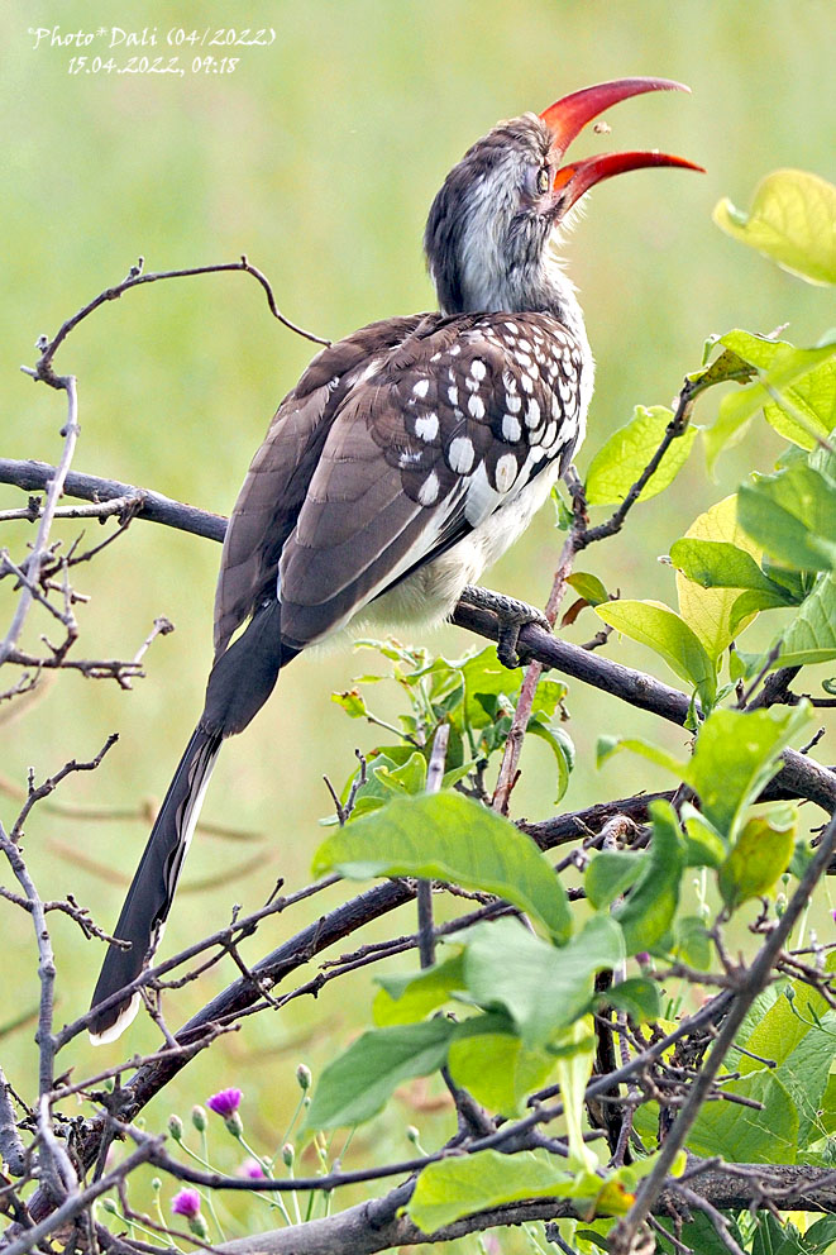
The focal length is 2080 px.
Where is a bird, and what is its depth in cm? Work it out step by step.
Position in the image: (400, 464)
Edges: (89, 1026), (635, 77)
Apparent size = √((635 − 89)² + (1026 − 77)²) = 1095 px
Actual size ≈ 39.0 cm
Distance from the camera = focal length × actual size / apparent size = 2080 × 39.0 / 1095 = 74.1 cm
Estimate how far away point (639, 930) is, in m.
0.391
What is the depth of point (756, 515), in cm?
40.3
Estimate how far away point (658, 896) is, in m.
0.390
